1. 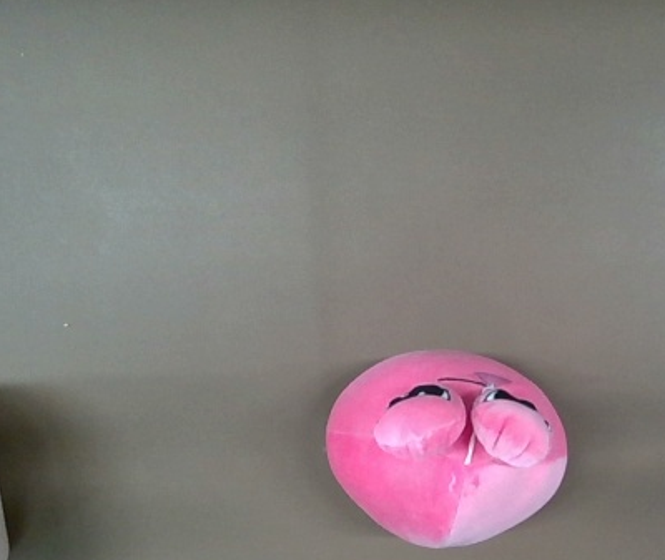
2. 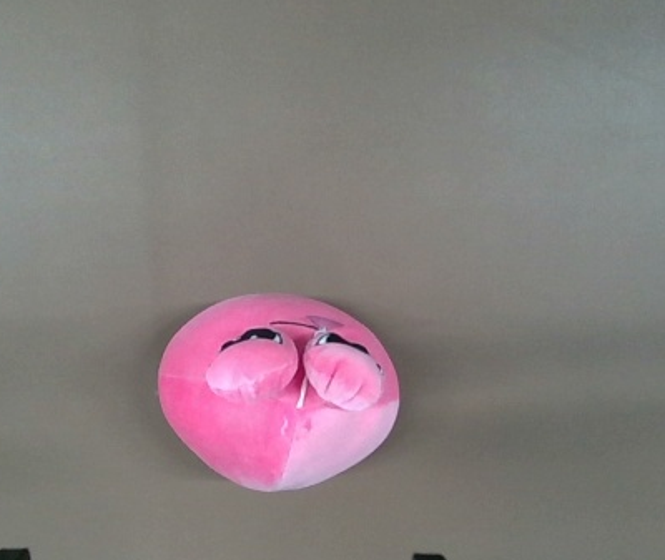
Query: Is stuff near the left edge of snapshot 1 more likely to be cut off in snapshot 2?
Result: yes
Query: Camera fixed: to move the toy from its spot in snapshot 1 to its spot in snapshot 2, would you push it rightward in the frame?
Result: no
